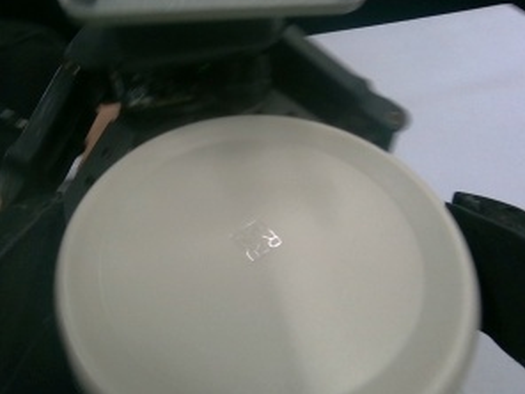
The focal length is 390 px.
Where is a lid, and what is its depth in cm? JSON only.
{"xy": [265, 272], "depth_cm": 7.1}
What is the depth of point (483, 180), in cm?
29.1
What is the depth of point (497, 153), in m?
0.31
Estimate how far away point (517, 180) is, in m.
0.29
